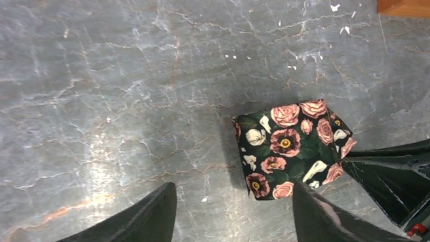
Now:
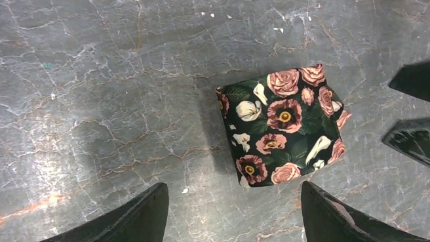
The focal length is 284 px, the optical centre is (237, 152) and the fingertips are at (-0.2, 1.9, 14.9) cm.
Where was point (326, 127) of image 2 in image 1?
[322, 153]
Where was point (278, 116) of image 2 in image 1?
[279, 142]
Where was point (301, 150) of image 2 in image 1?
[298, 171]
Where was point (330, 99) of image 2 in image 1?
[329, 129]
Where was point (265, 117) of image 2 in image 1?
[268, 143]
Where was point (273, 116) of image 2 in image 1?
[275, 142]
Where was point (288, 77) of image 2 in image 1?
[289, 111]
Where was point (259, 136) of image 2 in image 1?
[263, 158]
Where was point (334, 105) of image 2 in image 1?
[340, 133]
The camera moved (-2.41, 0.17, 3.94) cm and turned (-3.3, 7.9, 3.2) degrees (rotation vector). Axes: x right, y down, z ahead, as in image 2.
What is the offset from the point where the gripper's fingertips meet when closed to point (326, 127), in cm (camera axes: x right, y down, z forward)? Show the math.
Match in image 1: (322, 153)
Lens distortion: small
Corrected for the turn = (322, 153) rotated by (3.3, -7.9, -3.2) degrees = (280, 133)
Parallax in x = 280 - 326 = -46 px
Pixels from centre = 280 - 237 = 43 px
Depth = (focal length * move right - pixels from centre * move ahead) / parallax = (284 * (-2.41) - 43 * 3.94) / (-46) = (-684.44 - 169.42) / (-46) = -853.86 / (-46) = 18.6 cm
Right of the camera = (x - centre x) * depth / focal length = (326 - 237) * 18.6 / 284 = 5.8 cm
Down from the camera = (y - centre y) * depth / focal length = (127 - 152) * 18.6 / 284 = -1.6 cm
From the fingertips = (right, down, depth) - fingertips = (5.8, -1.6, 18.6) - (-0.2, 1.9, 14.9) = (6.0, -3.5, 3.7) cm
Between the fingers? no
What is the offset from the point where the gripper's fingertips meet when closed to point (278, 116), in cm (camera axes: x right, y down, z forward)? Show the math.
Match in image 1: (279, 142)
Lens distortion: small
Corrected for the turn = (279, 142) rotated by (3.3, -7.9, -3.2) degrees = (239, 125)
Parallax in x = 239 - 278 = -39 px
Pixels from centre = 239 - 237 = 2 px
Depth = (focal length * move right - pixels from centre * move ahead) / parallax = (284 * (-2.41) - 2 * 3.94) / (-39) = (-684.44 - 7.88) / (-39) = -692.32 / (-39) = 17.8 cm
Right of the camera = (x - centre x) * depth / focal length = (278 - 237) * 17.8 / 284 = 2.6 cm
Down from the camera = (y - centre y) * depth / focal length = (116 - 152) * 17.8 / 284 = -2.3 cm
From the fingertips = (right, down, depth) - fingertips = (2.6, -2.3, 17.8) - (-0.2, 1.9, 14.9) = (2.8, -4.2, 2.9) cm
Between the fingers? no
